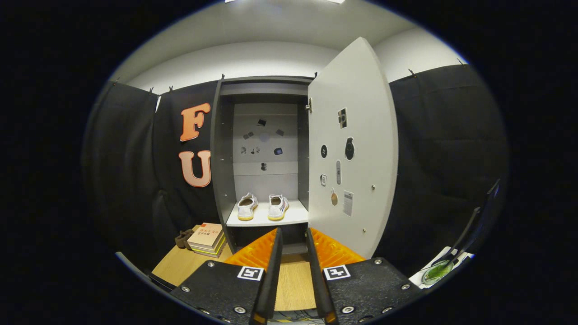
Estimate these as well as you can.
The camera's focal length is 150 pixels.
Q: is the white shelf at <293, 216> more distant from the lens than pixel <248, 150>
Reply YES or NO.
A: NO
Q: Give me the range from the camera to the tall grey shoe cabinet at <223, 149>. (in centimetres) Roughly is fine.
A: About 55 cm.
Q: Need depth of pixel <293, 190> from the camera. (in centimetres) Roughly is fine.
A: Somewhere near 80 cm.
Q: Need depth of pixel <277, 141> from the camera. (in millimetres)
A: Depth: 771 mm.
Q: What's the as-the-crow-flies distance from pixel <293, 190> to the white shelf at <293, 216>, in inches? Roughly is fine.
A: Looks like 10 in.
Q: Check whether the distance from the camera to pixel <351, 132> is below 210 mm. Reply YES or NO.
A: NO
